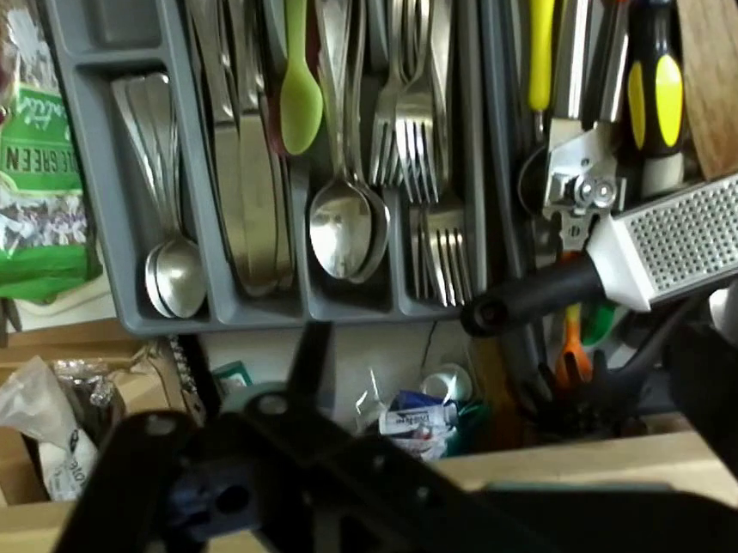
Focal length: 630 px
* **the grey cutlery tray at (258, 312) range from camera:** 453mm
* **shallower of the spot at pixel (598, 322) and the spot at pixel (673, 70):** the spot at pixel (673, 70)
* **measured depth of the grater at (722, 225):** 384mm
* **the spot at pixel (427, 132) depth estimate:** 395mm
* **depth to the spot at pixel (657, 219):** 394mm
